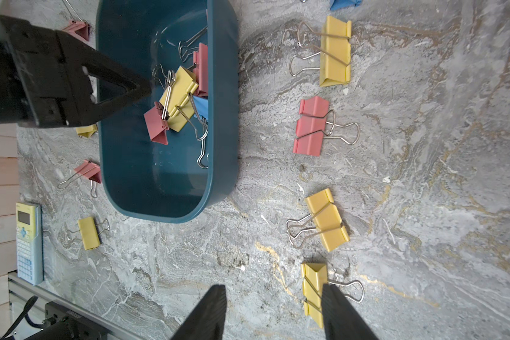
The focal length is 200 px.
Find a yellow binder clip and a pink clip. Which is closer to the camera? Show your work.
Yellow binder clip: at (324, 215), depth ~ 19.3 cm
Pink clip: at (157, 125), depth ~ 26.3 cm
Depths: 19.3 < 26.3
Closer to the camera: yellow binder clip
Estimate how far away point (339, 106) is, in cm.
19.8
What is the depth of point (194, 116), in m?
0.26
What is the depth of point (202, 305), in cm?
7.5
